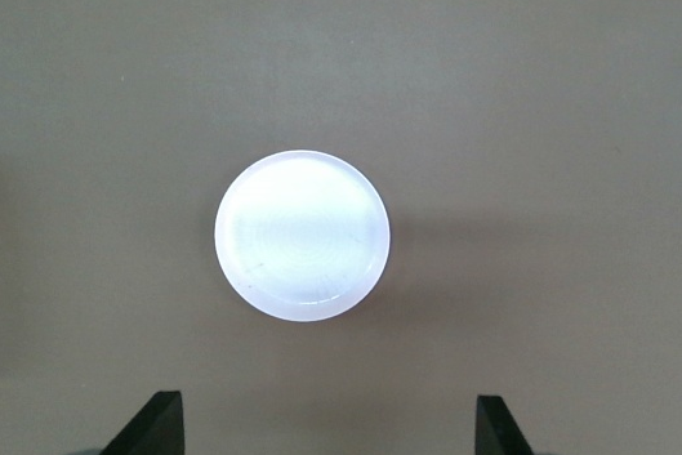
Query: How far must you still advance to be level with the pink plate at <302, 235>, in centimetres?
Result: The pink plate at <302, 235>: 37.9 centimetres.
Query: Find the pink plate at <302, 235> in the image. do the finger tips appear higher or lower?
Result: In the image, the finger tips appear lower than the pink plate at <302, 235>.
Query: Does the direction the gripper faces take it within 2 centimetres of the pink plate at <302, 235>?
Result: no
